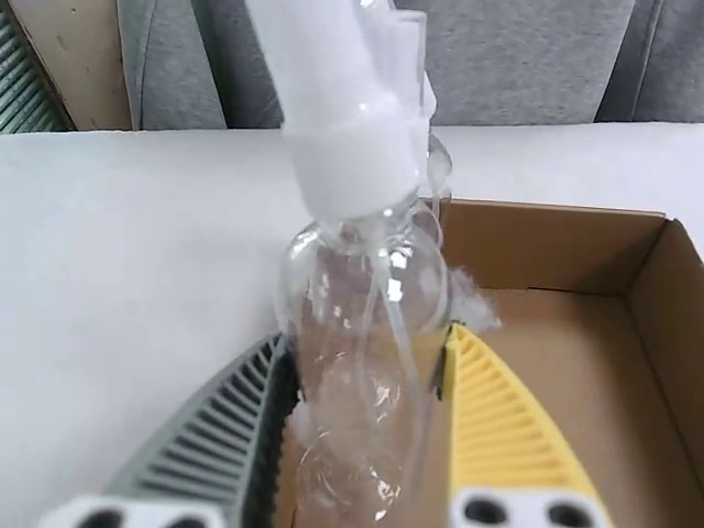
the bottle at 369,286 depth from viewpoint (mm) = 114
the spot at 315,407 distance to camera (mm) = 126
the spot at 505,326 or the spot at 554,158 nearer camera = spot at 505,326
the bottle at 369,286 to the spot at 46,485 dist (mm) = 213
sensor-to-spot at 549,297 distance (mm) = 292
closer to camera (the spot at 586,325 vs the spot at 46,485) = spot at 46,485
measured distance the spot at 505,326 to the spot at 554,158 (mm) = 194
